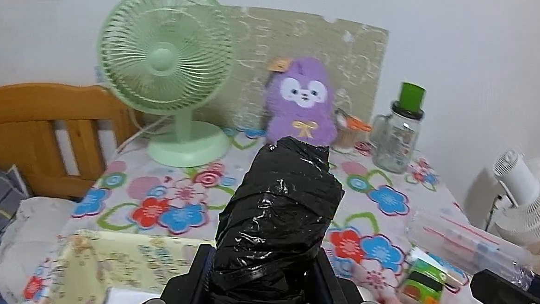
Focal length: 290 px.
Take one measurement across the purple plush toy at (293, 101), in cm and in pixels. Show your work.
True size ≈ 13.4 cm
Edge pixels: (266, 102), (332, 101)
Size in the image = sqrt((332 - 266)^2 + (102 - 101)^2) = 66 px
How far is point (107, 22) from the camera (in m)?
0.330
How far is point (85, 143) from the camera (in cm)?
67.2
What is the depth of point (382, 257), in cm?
37.1
